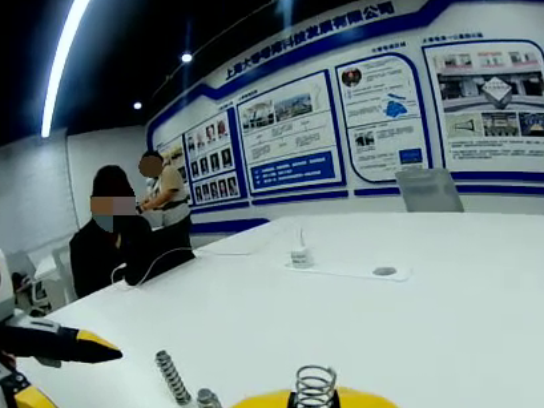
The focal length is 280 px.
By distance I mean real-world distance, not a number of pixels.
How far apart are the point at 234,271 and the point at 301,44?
2480 millimetres

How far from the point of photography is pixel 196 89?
11.516 feet

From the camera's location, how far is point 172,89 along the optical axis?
3.905 meters

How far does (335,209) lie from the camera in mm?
2494

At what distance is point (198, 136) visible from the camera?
361.2cm

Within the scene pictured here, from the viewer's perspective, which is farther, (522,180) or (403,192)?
(522,180)

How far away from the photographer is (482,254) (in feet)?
1.370

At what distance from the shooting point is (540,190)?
1.286 metres

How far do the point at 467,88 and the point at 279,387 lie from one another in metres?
2.160

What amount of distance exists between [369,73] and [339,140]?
64.0cm

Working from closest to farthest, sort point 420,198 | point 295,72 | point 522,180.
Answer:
1. point 420,198
2. point 522,180
3. point 295,72

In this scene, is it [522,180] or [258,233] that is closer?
[258,233]

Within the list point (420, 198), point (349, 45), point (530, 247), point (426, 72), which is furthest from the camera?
point (349, 45)

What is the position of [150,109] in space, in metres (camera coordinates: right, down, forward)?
(-2.154, -1.733, 4.455)

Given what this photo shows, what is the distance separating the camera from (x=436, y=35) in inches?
62.46

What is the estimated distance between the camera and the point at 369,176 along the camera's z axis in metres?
2.209

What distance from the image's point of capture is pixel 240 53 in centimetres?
291.1

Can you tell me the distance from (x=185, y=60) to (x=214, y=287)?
124.94 inches

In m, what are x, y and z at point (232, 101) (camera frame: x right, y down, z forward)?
(-0.485, -1.198, 3.096)

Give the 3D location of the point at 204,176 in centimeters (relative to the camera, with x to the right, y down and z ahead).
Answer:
(-90.9, -39.3, 368.6)

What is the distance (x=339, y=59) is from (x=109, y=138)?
3.999 metres

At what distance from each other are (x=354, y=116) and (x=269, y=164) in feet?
3.408

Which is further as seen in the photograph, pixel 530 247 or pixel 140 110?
pixel 140 110
